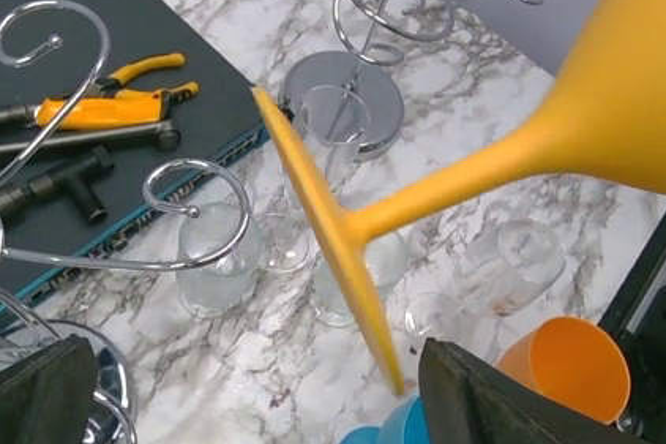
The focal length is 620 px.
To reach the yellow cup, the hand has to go right.
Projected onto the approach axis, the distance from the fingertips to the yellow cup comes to 0.180 m.
